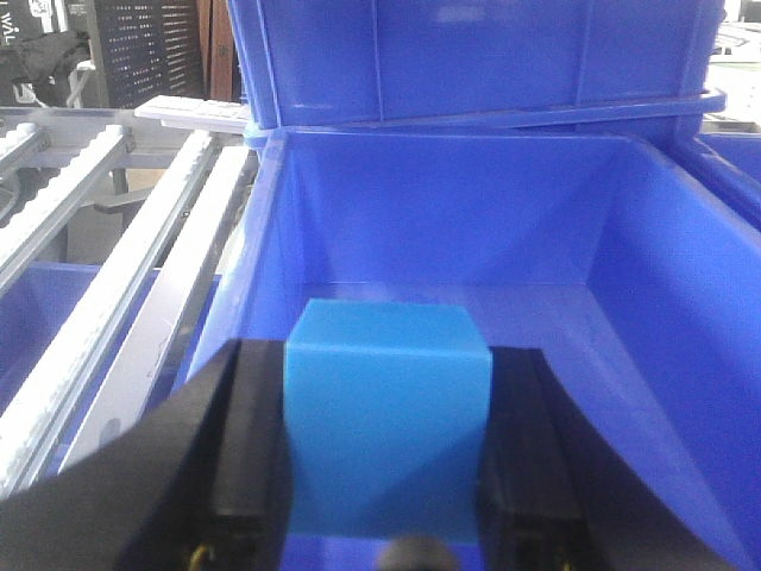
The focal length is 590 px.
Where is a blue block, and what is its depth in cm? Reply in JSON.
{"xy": [389, 380], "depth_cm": 9.6}
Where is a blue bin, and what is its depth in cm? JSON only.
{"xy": [579, 246], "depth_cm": 60.4}
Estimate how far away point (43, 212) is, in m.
0.761
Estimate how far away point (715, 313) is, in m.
0.414
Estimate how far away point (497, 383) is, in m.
0.099
